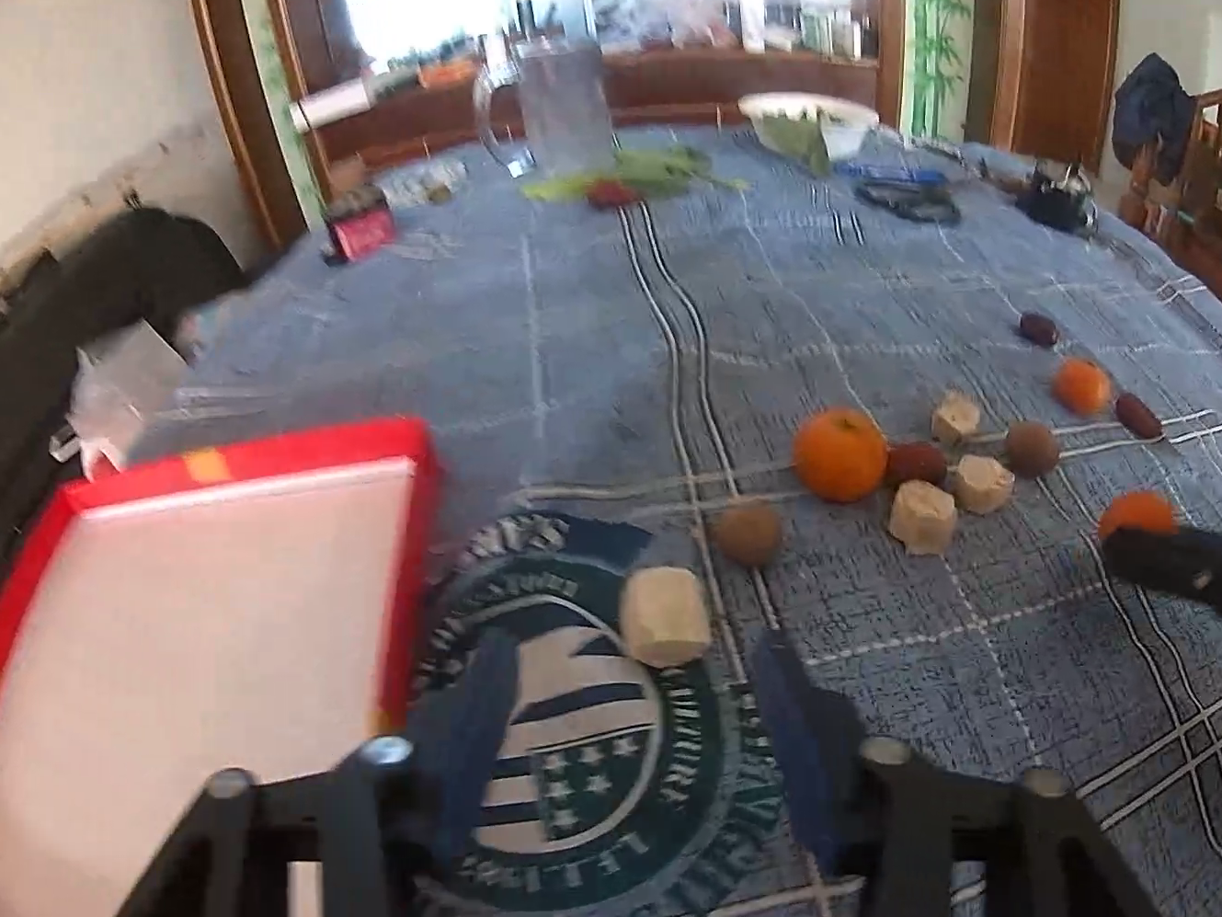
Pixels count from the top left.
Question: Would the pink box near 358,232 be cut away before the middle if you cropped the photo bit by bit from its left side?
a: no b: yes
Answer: b

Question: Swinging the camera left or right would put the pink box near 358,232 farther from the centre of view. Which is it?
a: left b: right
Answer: b

